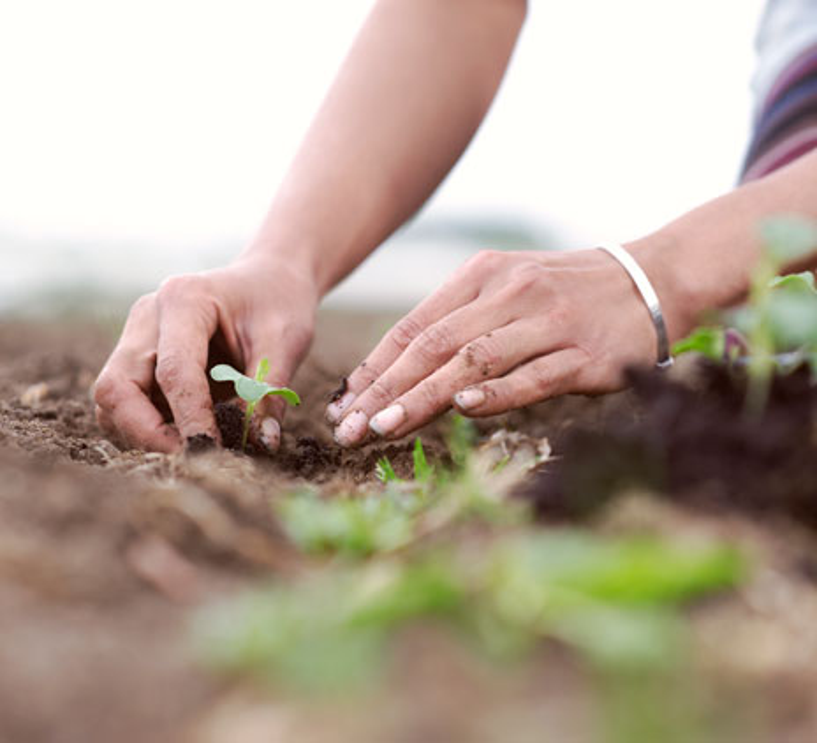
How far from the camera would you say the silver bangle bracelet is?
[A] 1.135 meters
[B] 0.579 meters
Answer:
B
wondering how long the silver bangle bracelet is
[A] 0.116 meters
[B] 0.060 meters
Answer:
B
